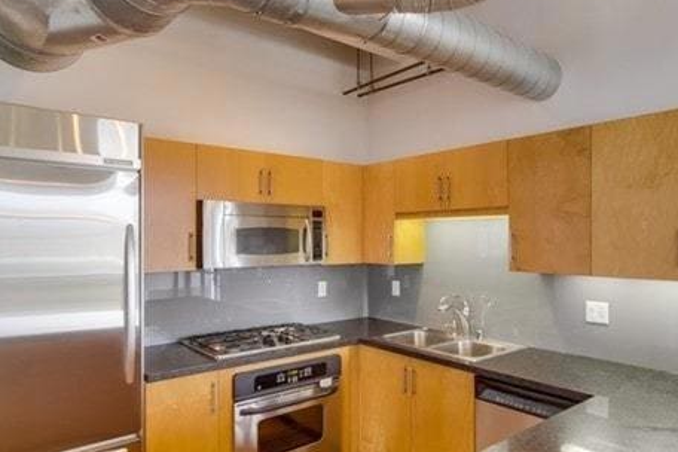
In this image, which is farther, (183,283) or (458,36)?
(183,283)

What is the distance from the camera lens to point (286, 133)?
3.37 metres

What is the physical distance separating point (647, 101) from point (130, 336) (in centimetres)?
263

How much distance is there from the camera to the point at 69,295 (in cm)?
189

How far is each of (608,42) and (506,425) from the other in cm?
197

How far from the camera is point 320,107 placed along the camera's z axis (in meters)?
3.56

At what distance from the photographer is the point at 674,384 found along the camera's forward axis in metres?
1.95

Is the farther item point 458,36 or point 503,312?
point 503,312

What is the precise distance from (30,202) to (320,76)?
90.2 inches

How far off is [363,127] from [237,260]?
1722 millimetres

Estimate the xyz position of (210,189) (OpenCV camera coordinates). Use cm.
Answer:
(-72, -20, 261)

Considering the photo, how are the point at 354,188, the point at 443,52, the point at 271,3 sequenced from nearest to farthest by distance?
the point at 271,3 < the point at 443,52 < the point at 354,188

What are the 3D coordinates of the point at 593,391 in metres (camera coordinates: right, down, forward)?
(1.05, 0.68, 1.87)

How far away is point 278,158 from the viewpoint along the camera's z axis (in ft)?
9.50

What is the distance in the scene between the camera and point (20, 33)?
5.95 ft

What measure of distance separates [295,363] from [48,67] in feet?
6.27

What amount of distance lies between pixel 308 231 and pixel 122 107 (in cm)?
128

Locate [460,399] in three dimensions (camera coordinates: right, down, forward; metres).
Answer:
(0.62, 0.88, 2.32)

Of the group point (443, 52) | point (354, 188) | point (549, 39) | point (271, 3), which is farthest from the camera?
point (354, 188)

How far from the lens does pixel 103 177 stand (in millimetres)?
1996

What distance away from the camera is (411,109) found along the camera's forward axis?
3.43m

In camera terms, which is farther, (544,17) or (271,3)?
(544,17)

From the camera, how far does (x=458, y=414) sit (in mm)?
2326
